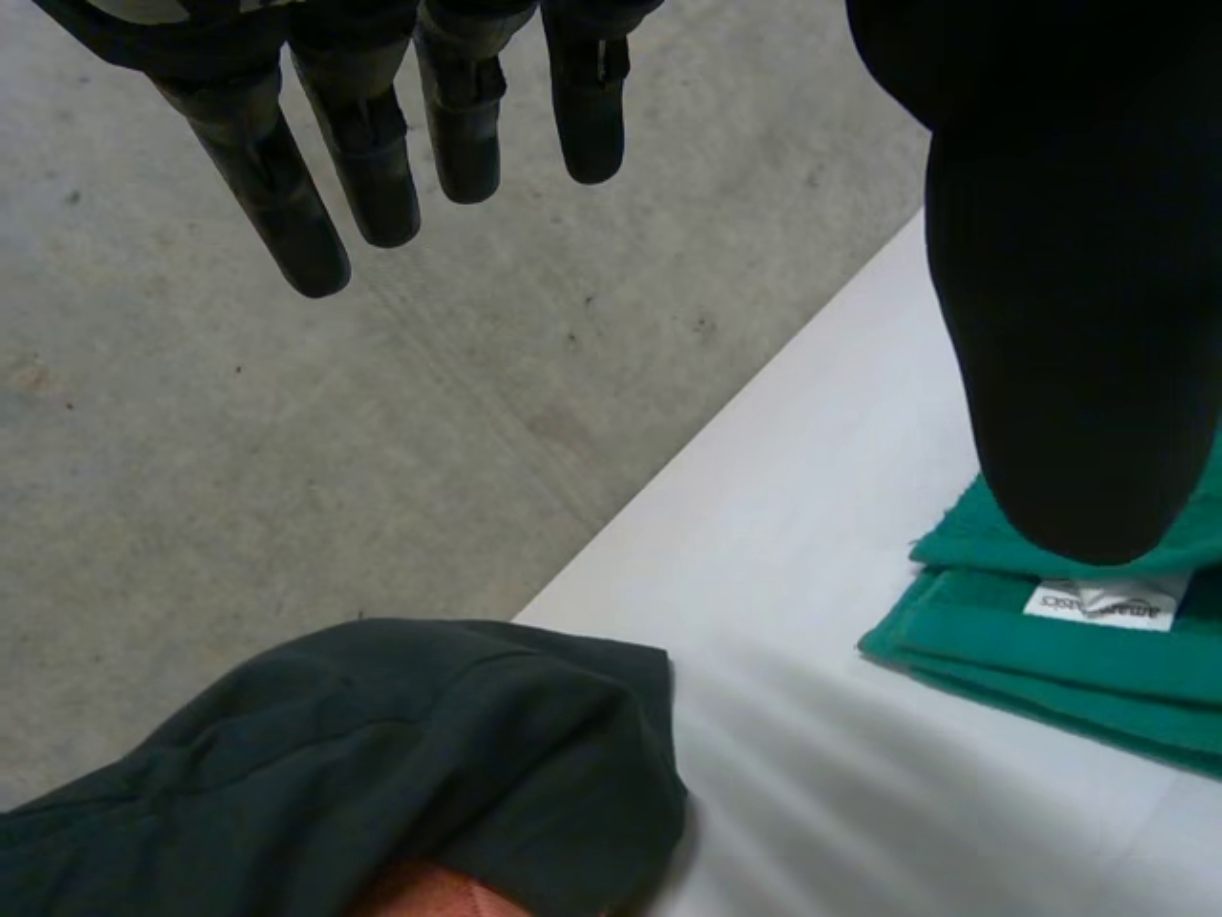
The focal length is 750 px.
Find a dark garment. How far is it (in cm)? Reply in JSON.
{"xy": [384, 767], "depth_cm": 25.5}
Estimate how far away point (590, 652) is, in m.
0.396
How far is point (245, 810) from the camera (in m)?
0.244
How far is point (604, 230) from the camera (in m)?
0.713
